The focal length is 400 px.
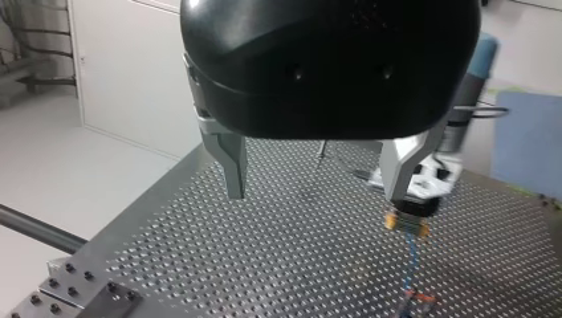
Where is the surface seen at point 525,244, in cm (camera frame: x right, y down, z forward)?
(48.1, 14.6, 81.0)

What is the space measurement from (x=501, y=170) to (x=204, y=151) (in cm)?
81.7

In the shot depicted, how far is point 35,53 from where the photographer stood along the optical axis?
2132 millimetres

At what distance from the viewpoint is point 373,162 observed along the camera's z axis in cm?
96.3

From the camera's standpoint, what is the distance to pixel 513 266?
29.45 inches

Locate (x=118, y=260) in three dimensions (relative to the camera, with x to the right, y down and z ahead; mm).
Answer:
(-245, 130, 593)

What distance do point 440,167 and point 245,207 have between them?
35.7cm

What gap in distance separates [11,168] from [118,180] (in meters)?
0.44

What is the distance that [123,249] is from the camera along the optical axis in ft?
2.00

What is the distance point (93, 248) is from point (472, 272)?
0.63m

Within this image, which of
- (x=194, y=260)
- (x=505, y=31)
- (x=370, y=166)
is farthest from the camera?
(x=505, y=31)

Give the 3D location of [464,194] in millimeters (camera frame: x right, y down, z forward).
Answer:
(407, 51, 919)

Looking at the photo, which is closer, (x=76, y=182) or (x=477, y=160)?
(x=477, y=160)

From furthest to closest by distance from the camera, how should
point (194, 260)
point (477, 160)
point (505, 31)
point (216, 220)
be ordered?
point (477, 160) → point (505, 31) → point (216, 220) → point (194, 260)

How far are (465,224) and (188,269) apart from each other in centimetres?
56.2

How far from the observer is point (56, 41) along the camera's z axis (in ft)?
6.87

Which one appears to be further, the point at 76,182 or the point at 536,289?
the point at 76,182

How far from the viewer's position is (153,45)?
5.519 feet

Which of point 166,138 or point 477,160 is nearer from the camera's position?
point 477,160

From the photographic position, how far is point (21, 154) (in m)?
1.81

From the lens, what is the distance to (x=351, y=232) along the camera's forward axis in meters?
0.74

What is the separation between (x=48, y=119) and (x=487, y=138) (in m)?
2.02

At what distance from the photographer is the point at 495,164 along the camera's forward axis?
1138 mm
